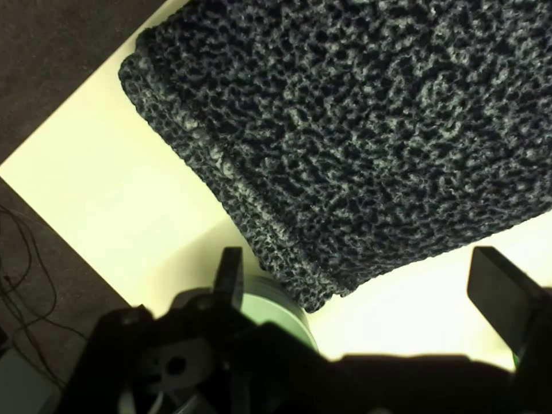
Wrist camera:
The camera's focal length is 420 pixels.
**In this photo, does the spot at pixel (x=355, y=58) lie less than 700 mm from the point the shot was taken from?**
yes

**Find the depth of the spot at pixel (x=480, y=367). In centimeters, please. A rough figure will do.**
9 cm

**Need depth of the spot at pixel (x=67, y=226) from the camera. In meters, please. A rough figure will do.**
0.53 m

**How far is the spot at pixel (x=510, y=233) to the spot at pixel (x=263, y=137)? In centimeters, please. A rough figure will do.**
27 cm

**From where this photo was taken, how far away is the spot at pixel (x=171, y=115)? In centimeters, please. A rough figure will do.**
38 cm

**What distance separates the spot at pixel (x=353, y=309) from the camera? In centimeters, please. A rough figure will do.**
52 cm

